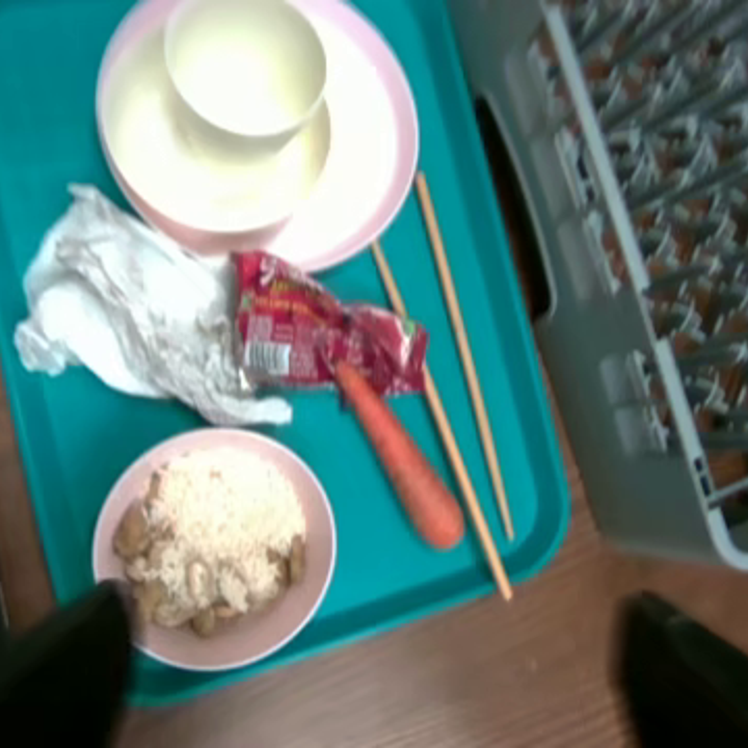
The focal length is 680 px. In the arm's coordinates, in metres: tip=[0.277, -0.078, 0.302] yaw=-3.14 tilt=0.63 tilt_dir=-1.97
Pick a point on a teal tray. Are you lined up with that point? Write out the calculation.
Teal tray: pixel (17, 48)
Where the gripper would land if lowered straight down: (230, 497)
Gap right in the picture ≈ -0.127 m
Gap up in the picture ≈ 0.247 m
Picture right, in the arm's axes = (cos(yaw), sin(yaw)) = (cos(-3.14), sin(-3.14)) = (-1.000, -0.002)
Picture up, in the arm's axes = (-sin(yaw), cos(yaw)) = (0.002, -1.000)
Move = gap right × picture right + gap up × picture up = -0.127 × (-1.000, -0.002) + 0.247 × (0.002, -1.000) = (0.127, -0.247) m
Goal = tip + move = (0.277, -0.078) + (0.127, -0.247) = (0.404, -0.325) m
Distance to move = √(0.127² + (-0.247)²) = 0.278 m
Lined up (within 0.02 m)? 0.278 ≥ 0.02, so no
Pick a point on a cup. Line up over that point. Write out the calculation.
Cup: pixel (244, 50)
Where the gripper would land if lowered straight down: (230, 497)
Gap right in the picture ≈ -0.008 m (as if seen from straight overhead; perspective puts the point's pixel right of the landing spot)
Gap up in the picture ≈ 0.213 m
Picture right, in the arm's axes = (cos(yaw), sin(yaw)) = (cos(-3.14), sin(-3.14)) = (-1.000, -0.002)
Picture up, in the arm's axes = (-sin(yaw), cos(yaw)) = (0.002, -1.000)
Move = gap right × picture right + gap up × picture up = -0.008 × (-1.000, -0.002) + 0.213 × (0.002, -1.000) = (0.008, -0.213) m
Goal = tip + move = (0.277, -0.078) + (0.008, -0.213) = (0.285, -0.291) m
Distance to move = √(0.008² + (-0.213)²) = 0.213 m
Lined up before the move (within 0.02 m)? 0.213 ≥ 0.02, so no
